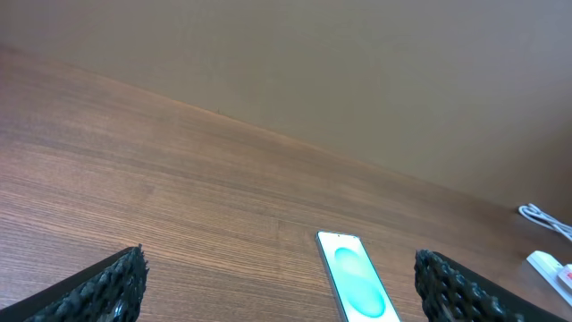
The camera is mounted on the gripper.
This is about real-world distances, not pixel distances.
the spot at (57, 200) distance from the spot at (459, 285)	35.5 cm
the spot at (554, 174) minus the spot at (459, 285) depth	66.3 cm
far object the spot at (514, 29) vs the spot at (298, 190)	The spot at (514, 29)
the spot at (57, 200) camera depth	29.3 cm
